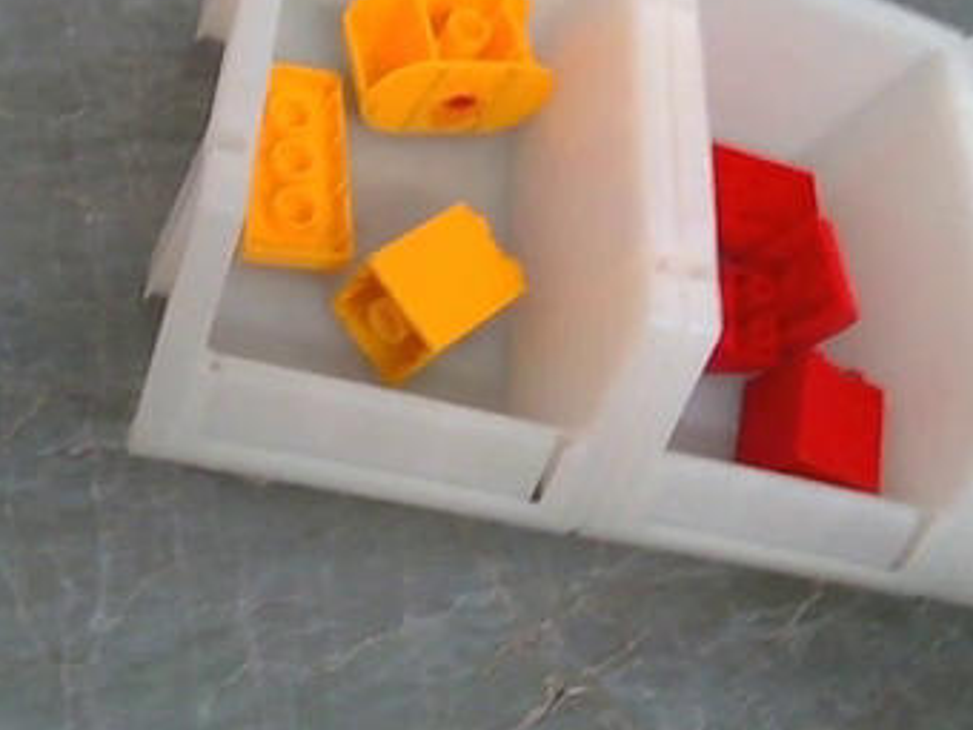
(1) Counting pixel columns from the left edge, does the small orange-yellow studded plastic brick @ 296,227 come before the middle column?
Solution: Yes
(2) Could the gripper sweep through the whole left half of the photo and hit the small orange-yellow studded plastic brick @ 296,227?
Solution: Yes
